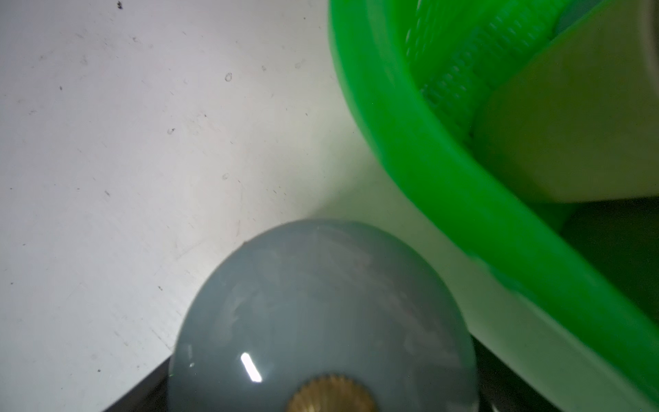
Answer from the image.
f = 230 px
Getting the fingertips onto the green basket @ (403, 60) requires moving 2cm right, 9cm up and 0cm back.
